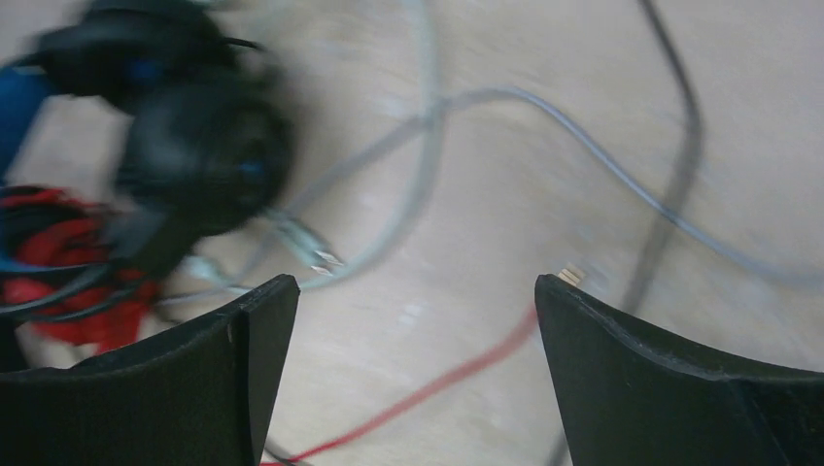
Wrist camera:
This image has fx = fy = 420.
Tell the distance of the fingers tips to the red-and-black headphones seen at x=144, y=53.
About 22.7cm
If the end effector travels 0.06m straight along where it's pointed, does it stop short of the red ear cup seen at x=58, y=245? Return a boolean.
True
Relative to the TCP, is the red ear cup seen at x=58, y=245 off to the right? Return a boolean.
False
